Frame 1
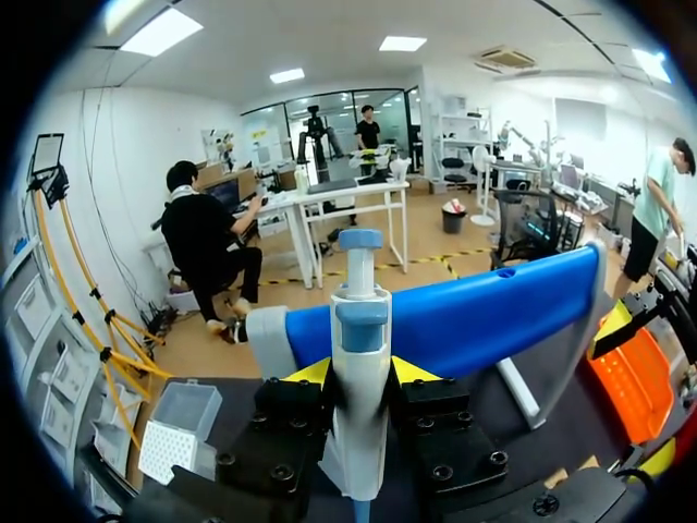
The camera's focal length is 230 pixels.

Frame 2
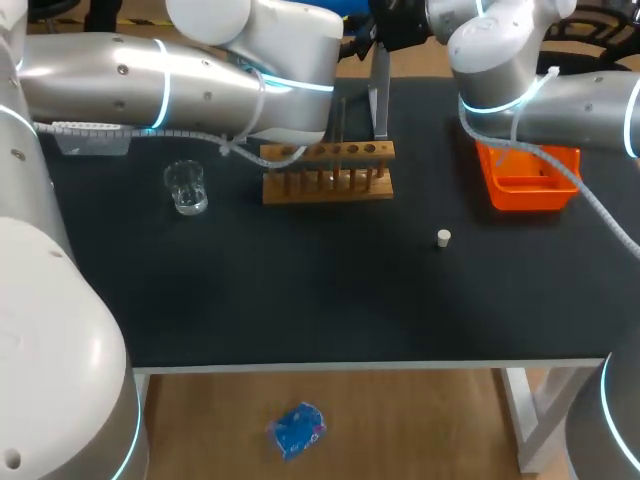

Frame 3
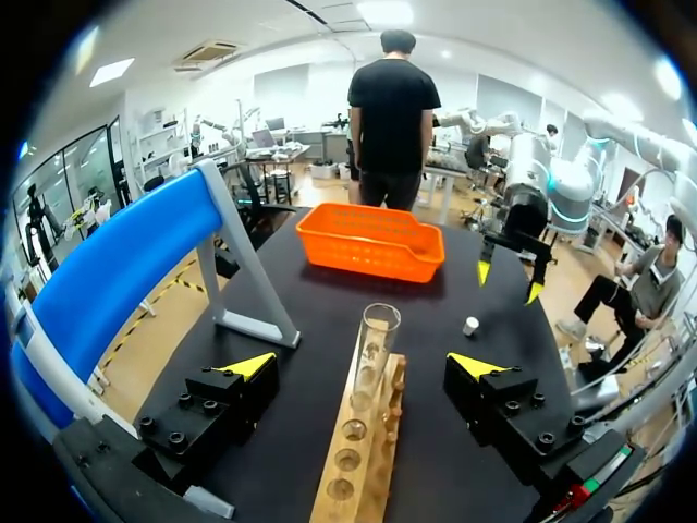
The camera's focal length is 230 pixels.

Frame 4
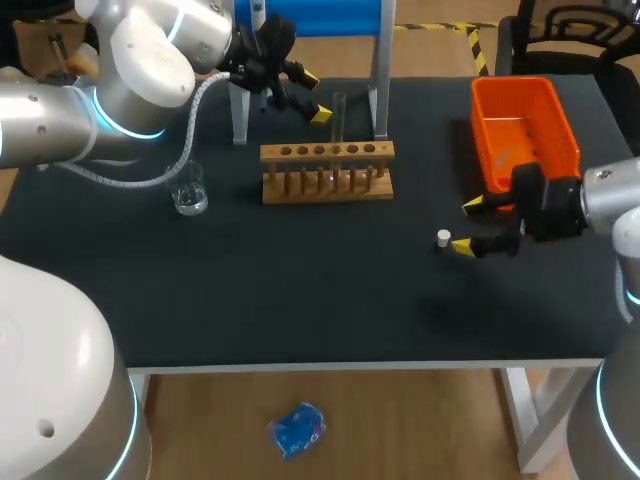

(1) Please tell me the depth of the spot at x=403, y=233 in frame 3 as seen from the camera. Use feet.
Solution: The camera is 2 feet from the spot at x=403, y=233 in frame 3.
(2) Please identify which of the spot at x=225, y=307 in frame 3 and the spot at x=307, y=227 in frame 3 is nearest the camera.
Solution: Closer: the spot at x=225, y=307 in frame 3
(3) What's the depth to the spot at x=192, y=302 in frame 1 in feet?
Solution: Looks like 5 feet.
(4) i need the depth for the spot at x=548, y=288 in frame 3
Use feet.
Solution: Roughly 5 feet.
